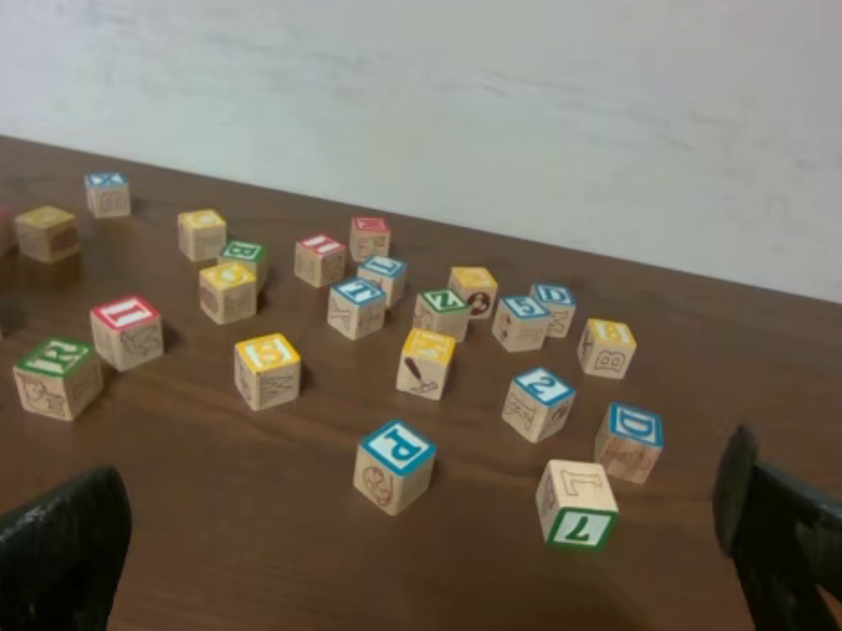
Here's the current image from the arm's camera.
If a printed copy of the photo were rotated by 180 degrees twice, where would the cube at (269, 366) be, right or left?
left
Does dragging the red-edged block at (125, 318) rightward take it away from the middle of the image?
no
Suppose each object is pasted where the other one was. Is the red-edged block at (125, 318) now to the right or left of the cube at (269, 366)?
right
